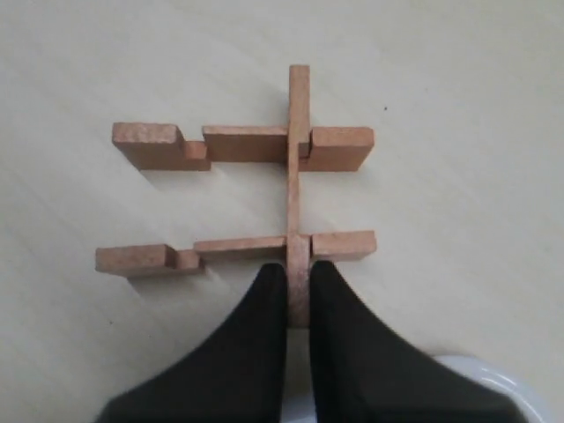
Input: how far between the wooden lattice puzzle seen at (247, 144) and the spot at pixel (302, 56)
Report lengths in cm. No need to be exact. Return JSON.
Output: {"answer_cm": 5}
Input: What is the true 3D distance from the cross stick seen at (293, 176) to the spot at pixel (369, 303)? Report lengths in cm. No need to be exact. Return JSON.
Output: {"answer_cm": 5}
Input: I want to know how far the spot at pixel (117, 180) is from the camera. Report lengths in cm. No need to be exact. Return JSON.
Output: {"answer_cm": 14}
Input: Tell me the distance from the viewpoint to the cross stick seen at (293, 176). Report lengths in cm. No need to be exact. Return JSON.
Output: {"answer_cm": 12}
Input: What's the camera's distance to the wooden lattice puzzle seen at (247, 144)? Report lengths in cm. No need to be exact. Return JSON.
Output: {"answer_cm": 13}
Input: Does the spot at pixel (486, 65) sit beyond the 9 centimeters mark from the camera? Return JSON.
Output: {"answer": true}
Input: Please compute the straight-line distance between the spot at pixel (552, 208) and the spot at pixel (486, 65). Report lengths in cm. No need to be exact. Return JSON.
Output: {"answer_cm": 6}
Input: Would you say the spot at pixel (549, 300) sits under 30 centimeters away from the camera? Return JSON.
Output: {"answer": true}
